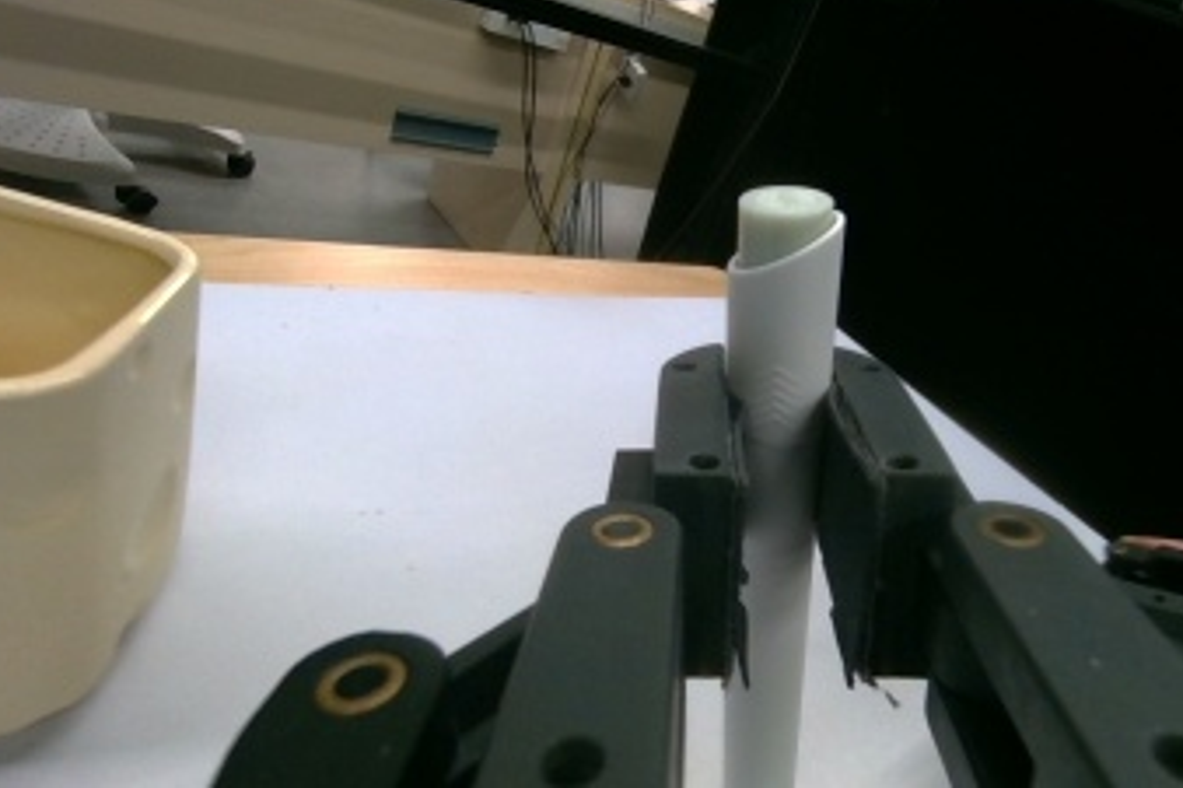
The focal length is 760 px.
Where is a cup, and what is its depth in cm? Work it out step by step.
Pixel: (71, 281)
Edges: (75, 208), (75, 702)
Size in the image = 702 - 208 = 494 px
Real size ≈ 12.5 cm
Depth = focal length · real size / size in the image = 760 · 12.5 / 494 = 19.2 cm
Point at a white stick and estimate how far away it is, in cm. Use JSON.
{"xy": [789, 260], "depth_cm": 8.9}
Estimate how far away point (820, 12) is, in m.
1.377
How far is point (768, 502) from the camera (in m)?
0.099
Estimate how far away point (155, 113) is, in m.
1.200
